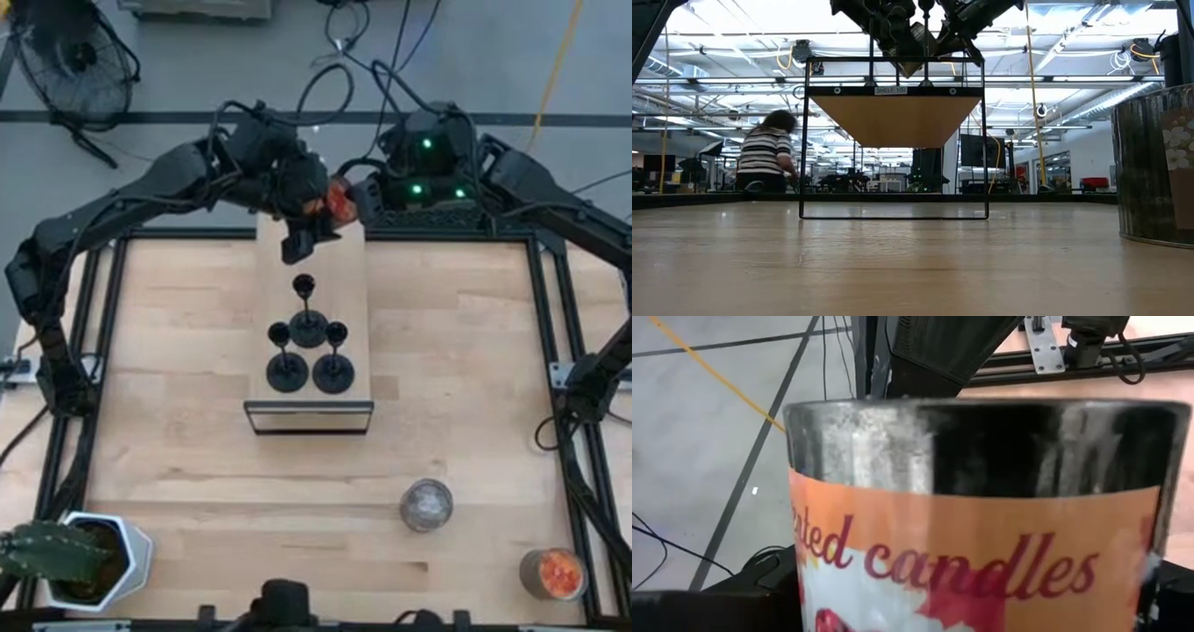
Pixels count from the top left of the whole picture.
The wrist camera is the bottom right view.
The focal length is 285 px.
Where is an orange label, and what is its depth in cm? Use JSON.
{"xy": [975, 536], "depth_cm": 4.2}
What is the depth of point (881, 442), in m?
0.043
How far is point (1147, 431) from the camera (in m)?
0.043
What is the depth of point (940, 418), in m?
0.040
